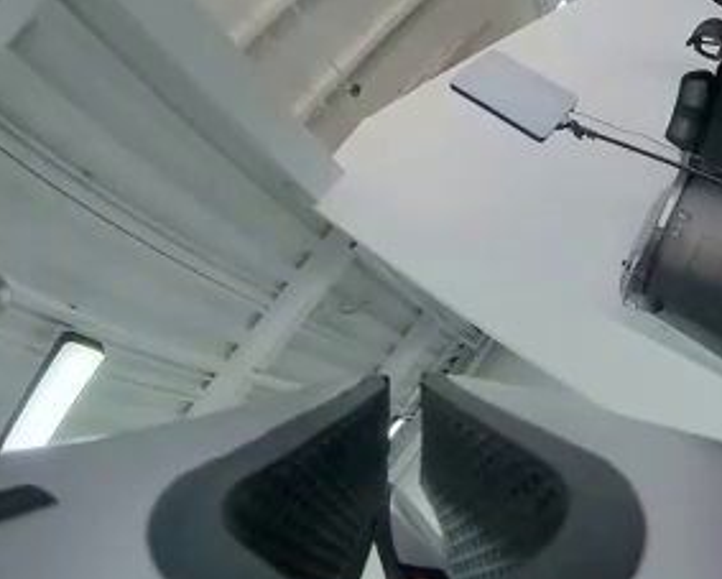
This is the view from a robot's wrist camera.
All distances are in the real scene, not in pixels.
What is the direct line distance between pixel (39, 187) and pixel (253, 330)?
5 ft.

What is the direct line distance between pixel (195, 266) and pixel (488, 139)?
6 ft.

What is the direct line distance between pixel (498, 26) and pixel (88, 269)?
26 ft.

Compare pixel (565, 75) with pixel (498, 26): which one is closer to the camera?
Pixel (565, 75).

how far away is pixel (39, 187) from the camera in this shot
4 ft.

